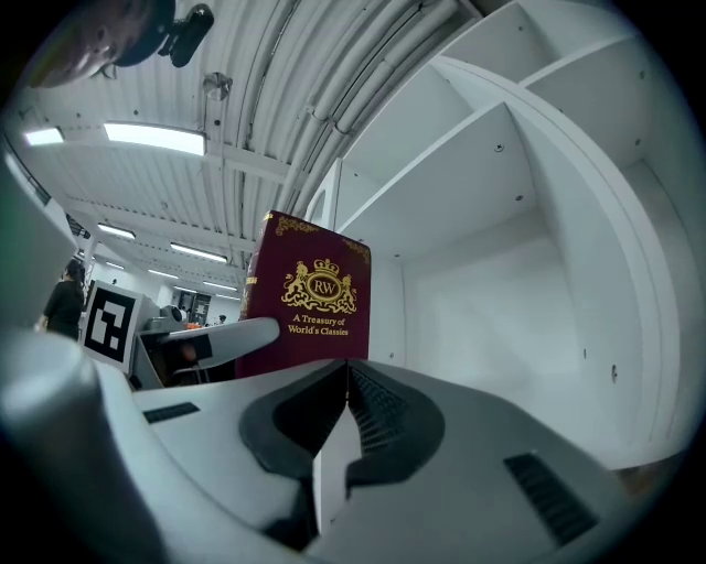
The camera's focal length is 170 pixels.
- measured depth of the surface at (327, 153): 1006 mm
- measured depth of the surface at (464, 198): 237 mm
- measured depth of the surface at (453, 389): 62 mm
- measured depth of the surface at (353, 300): 198 mm
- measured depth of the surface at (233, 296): 4489 mm
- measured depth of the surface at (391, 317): 429 mm
